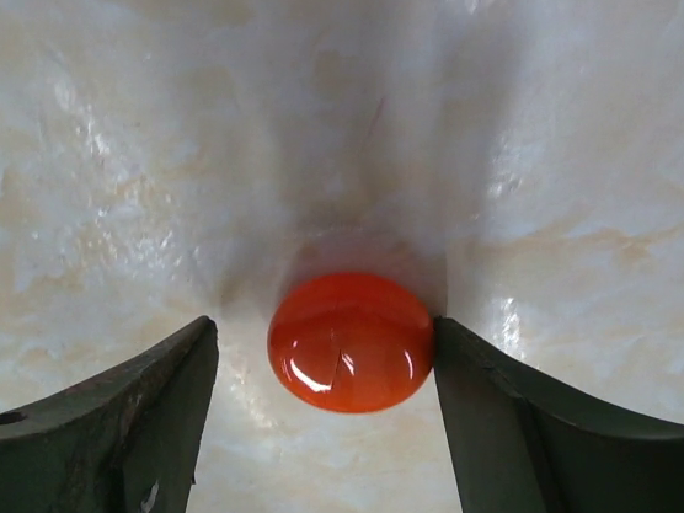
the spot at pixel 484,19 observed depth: 10.2 cm.
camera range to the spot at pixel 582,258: 13.5 cm.
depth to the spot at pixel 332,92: 11.2 cm.
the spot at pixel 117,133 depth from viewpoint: 12.0 cm.
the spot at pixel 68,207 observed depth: 13.3 cm.
